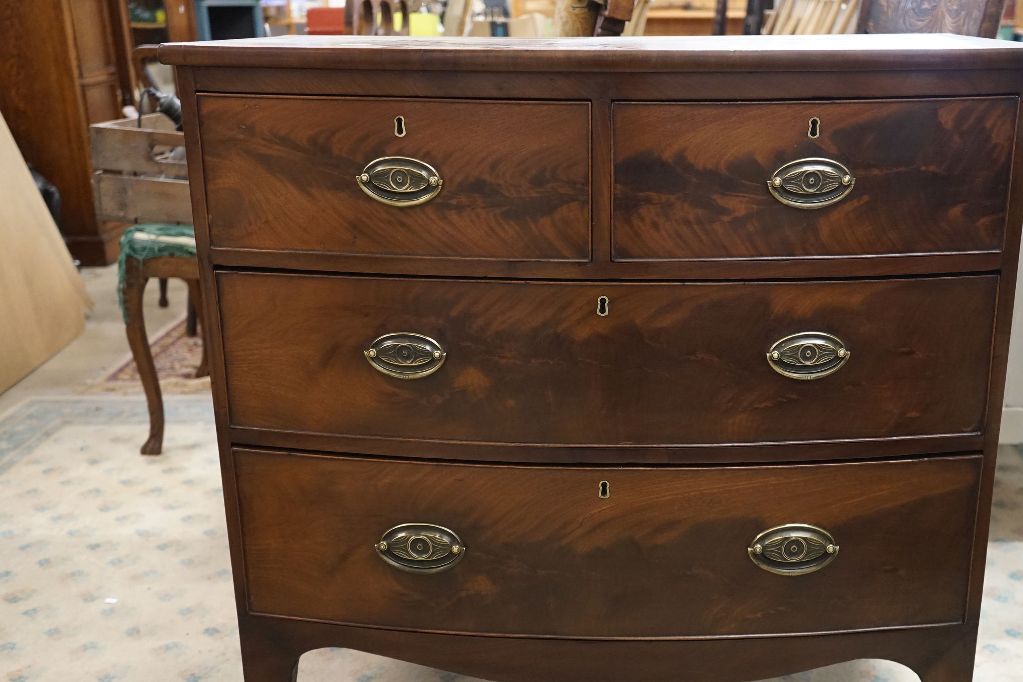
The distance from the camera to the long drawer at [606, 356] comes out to 2.03 m.
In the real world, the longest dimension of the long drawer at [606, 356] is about 0.93 m.
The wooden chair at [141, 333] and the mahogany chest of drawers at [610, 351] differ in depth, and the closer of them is the mahogany chest of drawers.
